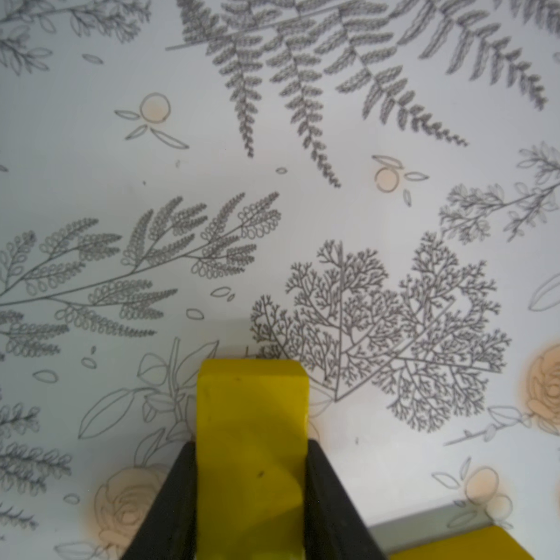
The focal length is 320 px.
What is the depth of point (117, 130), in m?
0.092
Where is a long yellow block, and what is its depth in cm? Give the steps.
Pixel: (252, 393)
Endpoints: (196, 459), (305, 461)
Size in pixels = √((305 − 196)² + (461 − 459)²) = 109 px
Real size ≈ 2.7 cm
Depth = focal length × real size ÷ size in pixels = 320 × 2.7 ÷ 109 = 7.9 cm
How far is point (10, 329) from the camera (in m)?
0.093
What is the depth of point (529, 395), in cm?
10.6
